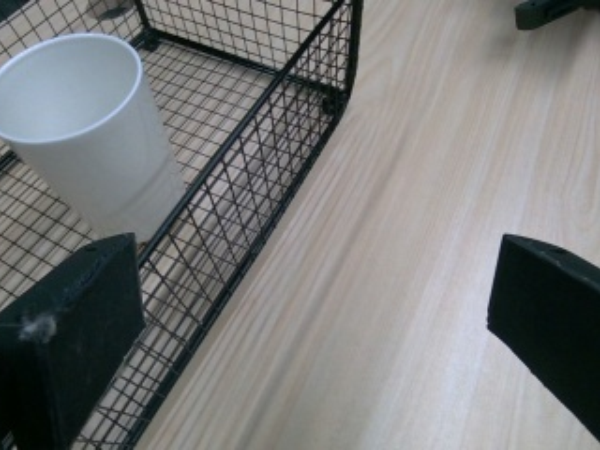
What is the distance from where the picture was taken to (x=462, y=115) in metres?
0.317

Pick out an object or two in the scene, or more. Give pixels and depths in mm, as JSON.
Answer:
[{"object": "cup", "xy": [83, 132], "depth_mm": 162}]

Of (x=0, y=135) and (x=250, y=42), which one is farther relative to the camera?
(x=250, y=42)

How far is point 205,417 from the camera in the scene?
209mm

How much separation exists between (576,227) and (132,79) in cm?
28.2

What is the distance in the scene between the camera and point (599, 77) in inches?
13.27

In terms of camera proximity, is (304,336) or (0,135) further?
(304,336)

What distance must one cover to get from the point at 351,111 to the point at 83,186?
0.206 m

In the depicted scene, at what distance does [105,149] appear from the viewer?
174 millimetres

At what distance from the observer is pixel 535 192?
0.281 meters

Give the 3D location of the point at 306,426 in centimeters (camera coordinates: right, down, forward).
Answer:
(0.3, 10.3, 20.8)

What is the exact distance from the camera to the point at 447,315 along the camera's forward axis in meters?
0.238

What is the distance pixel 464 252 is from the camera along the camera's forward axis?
0.849 ft

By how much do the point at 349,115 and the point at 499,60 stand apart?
0.143 meters

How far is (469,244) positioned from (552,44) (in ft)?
0.732

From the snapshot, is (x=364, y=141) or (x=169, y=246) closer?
(x=169, y=246)

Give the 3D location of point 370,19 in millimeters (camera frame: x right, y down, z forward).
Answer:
(64, -189, 377)

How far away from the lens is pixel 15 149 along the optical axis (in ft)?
0.551
